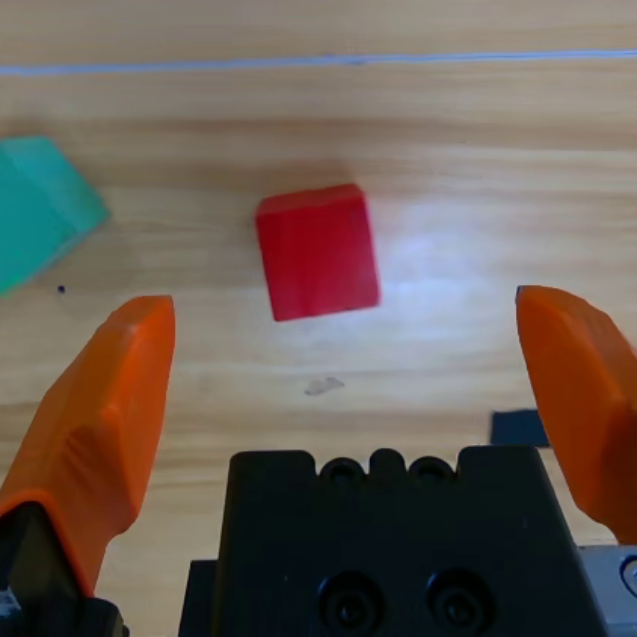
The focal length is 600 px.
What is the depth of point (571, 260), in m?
0.25
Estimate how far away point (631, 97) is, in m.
0.23
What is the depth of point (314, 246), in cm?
21.1
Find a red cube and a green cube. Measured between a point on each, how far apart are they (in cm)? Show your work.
Red cube: pixel (314, 252), depth ≈ 21.1 cm
Green cube: pixel (14, 212), depth ≈ 20.5 cm
Gap in the image plane ≈ 10.5 cm
Depth gap = 21.1 − 20.5 = 0.6 cm
Total distance = √(gap in the image plane² + depth gap²) = √(10.5² + 0.6²) = 10.5 cm
